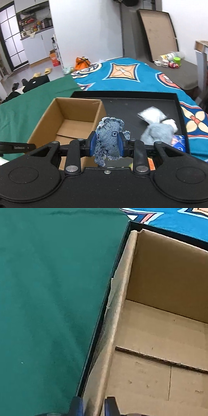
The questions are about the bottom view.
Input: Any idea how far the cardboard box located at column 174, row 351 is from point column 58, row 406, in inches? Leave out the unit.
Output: 4.7
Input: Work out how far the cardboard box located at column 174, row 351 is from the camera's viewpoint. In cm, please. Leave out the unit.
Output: 25.1
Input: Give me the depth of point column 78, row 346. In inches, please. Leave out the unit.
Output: 10.5
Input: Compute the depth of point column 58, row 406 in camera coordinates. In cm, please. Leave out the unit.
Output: 22.5
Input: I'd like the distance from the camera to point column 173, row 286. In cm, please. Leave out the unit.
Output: 26.3
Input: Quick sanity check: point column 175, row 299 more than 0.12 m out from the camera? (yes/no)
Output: yes
